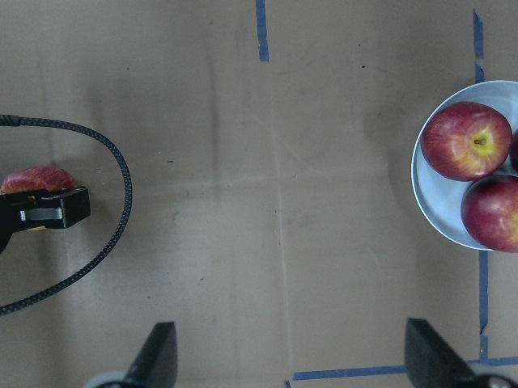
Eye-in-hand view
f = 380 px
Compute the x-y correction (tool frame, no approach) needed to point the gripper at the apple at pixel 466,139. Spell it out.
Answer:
eighteen centimetres right, then nine centimetres up
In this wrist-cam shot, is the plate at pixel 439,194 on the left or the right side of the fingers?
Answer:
right
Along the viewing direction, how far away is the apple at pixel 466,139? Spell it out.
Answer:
thirty-five centimetres
